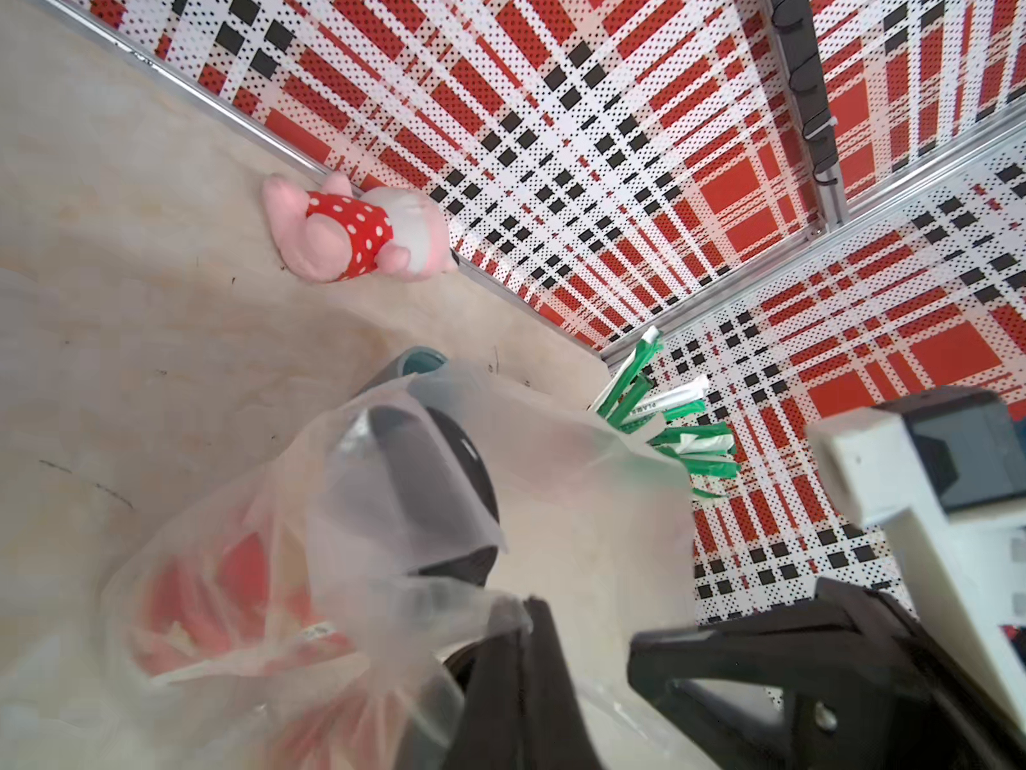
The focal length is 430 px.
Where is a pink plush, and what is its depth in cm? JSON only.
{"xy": [341, 236], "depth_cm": 34.7}
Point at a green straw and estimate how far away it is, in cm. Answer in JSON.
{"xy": [632, 396], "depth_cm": 48.3}
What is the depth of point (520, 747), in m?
0.06
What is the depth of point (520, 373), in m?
0.62
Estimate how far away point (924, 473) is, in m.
0.13
